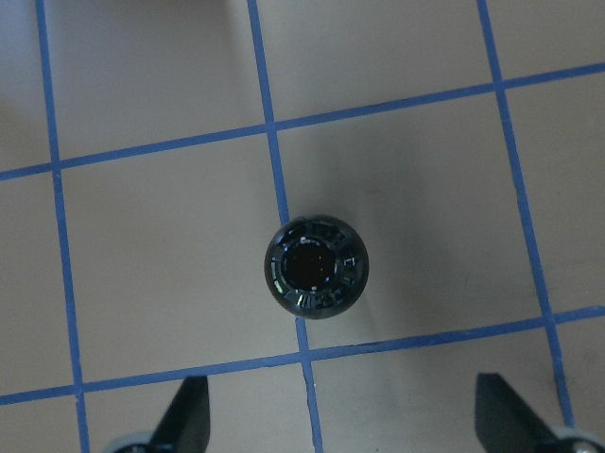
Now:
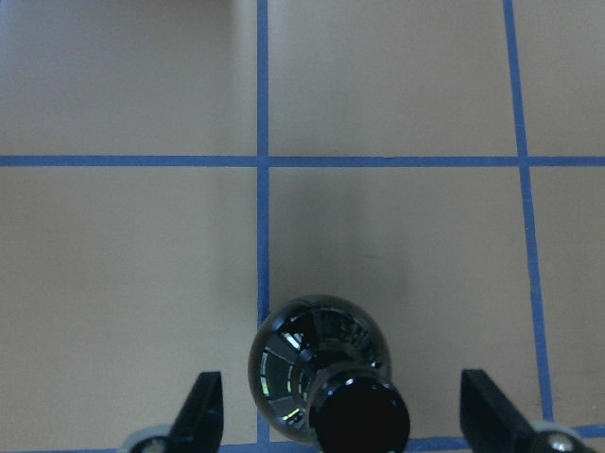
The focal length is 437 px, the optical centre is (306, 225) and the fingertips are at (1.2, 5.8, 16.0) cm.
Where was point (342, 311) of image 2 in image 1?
[330, 224]
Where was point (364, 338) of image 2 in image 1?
[345, 242]
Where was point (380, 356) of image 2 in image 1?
[358, 254]
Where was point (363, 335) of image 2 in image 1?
[345, 240]
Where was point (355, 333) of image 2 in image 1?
[338, 238]
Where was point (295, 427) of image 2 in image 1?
[306, 308]
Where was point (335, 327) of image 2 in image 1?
[322, 234]
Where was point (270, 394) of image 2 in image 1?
[284, 291]
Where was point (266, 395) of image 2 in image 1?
[281, 293]
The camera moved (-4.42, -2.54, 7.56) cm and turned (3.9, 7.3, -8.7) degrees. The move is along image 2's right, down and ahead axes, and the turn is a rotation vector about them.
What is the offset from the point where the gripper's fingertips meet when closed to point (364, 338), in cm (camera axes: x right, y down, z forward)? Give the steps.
In image 1: (345, 242)
Lens distortion: small
Without the rotation = (345, 242) rotated by (-3.9, -7.3, 8.7) degrees = (284, 273)
Disparity in x = 284 − 364 = -80 px
Pixels from centre = 284 − 306 = -22 px
Depth = (focal length × move right − pixels from centre × move ahead) / disparity = (437 × (-4.42) − (-22) × 7.56) / (-80) = (-1931.54 − (-166.32)) / (-80) = -1765.22 / (-80) = 22.1 cm
Right of the camera = (x − centre x) × depth / focal length = (364 − 306) × 22.1 / 437 = 2.9 cm
Down from the camera = (y − centre y) × depth / focal length = (338 − 225) × 22.1 / 437 = 5.7 cm
From the fingertips = (right, down, depth) − fingertips = (2.9, 5.7, 22.1) − (1.2, 5.8, 16.0) = (1.7, -0.1, 6.1) cm
If I closed now, would that point be between the fingertips? no
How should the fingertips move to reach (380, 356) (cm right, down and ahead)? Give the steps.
In image 1: (358, 254)
Lens distortion: small
Without the rotation = (358, 254) rotated by (-3.9, -7.3, 8.7) degrees = (295, 287)
Disparity in x = 295 − 380 = -85 px
Pixels from centre = 295 − 306 = -11 px
Depth = (focal length × move right − pixels from centre × move ahead) / disparity = (437 × (-4.42) − (-11) × 7.56) / (-85) = (-1931.54 − (-83.16)) / (-85) = -1848.38 / (-85) = 21.7 cm
Right of the camera = (x − centre x) × depth / focal length = (380 − 306) × 21.7 / 437 = 3.7 cm
Down from the camera = (y − centre y) × depth / focal length = (356 − 225) × 21.7 / 437 = 6.5 cm
From the fingertips = (right, down, depth) − fingertips = (3.7, 6.5, 21.7) − (1.2, 5.8, 16.0) = (2.5, 0.7, 5.7) cm
If I closed now, would that point be between the fingertips? no
